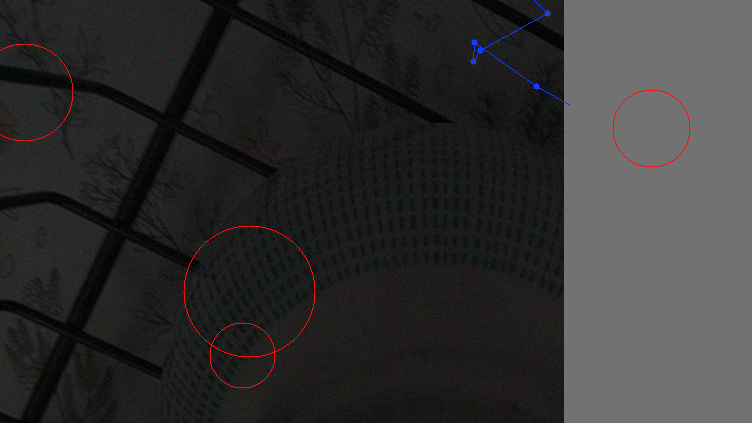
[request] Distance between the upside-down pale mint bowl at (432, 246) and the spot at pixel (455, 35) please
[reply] 0.083 m
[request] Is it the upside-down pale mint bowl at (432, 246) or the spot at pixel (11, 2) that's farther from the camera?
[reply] The spot at pixel (11, 2)
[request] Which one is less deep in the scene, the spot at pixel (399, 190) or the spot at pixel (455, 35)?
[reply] The spot at pixel (399, 190)
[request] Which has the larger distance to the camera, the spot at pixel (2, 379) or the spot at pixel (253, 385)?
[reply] The spot at pixel (2, 379)
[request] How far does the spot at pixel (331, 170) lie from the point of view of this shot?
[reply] 0.107 m
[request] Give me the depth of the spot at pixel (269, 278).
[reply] 0.100 m
